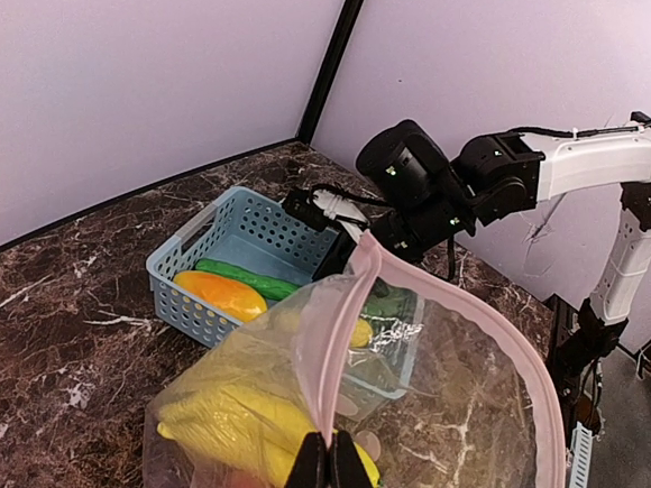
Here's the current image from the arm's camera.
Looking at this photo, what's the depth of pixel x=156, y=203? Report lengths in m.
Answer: 0.567 m or so.
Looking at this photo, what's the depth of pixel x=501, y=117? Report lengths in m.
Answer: 0.706 m or so.
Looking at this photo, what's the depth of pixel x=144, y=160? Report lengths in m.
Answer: 0.581 m or so.
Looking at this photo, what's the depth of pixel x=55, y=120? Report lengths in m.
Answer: 0.398 m or so.
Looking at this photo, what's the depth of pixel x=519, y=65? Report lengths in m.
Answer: 0.644 m or so.
